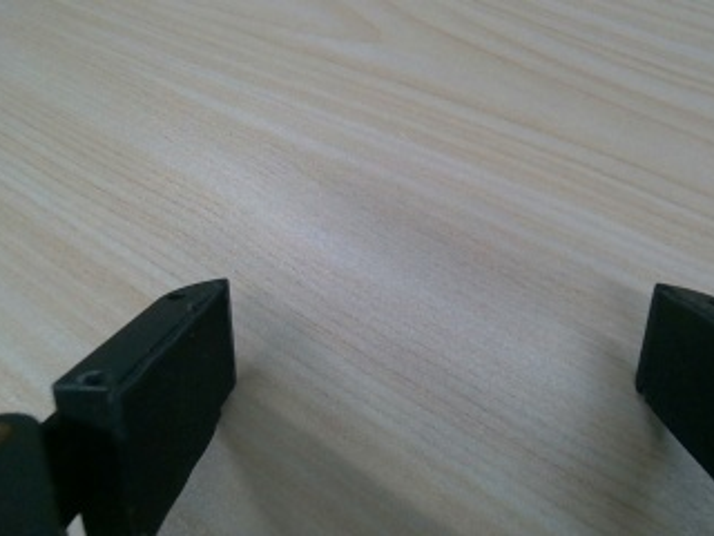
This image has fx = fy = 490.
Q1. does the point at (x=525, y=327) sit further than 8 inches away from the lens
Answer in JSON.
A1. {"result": false}

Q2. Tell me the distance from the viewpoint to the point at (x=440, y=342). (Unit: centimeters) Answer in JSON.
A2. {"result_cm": 10.6}

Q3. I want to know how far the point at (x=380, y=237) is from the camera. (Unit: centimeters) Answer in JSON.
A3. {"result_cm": 11.9}

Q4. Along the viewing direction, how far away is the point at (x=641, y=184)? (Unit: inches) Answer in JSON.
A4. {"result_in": 4.8}

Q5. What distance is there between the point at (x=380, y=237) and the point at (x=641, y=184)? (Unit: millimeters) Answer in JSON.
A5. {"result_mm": 70}

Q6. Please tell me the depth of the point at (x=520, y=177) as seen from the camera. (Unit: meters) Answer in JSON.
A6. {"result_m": 0.126}

